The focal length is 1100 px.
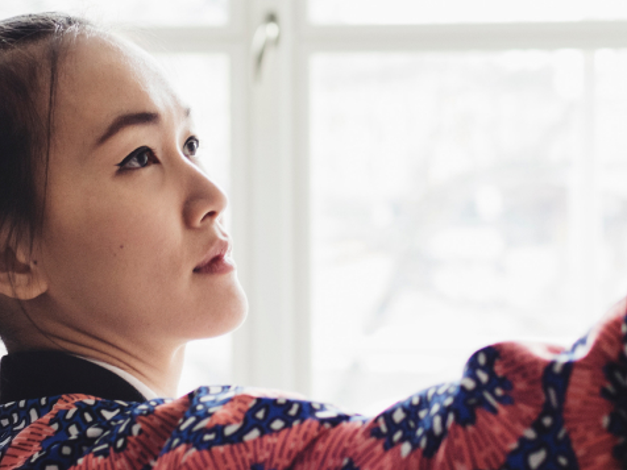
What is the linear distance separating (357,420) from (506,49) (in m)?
0.97

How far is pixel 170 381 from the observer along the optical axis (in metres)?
0.92

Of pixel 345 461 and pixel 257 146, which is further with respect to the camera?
pixel 257 146

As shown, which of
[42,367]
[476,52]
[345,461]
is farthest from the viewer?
[476,52]

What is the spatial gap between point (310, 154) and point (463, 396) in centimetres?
105

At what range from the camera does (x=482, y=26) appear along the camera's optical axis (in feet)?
4.90

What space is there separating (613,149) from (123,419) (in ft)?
3.14

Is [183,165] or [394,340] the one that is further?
[394,340]

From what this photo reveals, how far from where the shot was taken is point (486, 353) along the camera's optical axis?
1.80 ft

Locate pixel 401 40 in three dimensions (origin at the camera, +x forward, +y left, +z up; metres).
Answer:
(1.53, -0.12, 0.27)

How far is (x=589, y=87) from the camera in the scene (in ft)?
4.86

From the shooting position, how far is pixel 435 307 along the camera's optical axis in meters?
1.57

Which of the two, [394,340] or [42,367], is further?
[394,340]

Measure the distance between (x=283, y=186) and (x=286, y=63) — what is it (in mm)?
174

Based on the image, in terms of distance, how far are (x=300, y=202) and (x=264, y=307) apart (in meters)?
0.16

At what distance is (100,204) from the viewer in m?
0.84

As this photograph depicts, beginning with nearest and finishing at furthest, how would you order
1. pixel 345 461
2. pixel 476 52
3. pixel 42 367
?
pixel 345 461
pixel 42 367
pixel 476 52

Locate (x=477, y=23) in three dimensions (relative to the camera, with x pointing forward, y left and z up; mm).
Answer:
(1496, -226, 294)

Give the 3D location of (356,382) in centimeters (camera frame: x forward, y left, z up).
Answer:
(162, -6, -21)

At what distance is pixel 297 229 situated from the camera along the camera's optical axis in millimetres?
1592

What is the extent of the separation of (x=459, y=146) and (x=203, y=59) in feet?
1.29

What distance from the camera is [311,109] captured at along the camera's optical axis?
1.58 meters

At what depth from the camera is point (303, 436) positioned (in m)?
0.62
